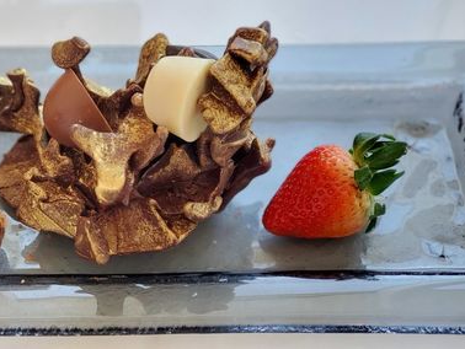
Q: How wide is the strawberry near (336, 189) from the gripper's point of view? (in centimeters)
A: roughly 3.2 cm
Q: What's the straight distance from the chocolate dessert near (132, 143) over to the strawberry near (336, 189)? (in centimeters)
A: roughly 6.9 cm
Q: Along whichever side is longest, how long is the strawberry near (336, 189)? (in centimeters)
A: roughly 5.2 cm
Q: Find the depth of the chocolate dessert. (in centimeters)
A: roughly 44.1 cm
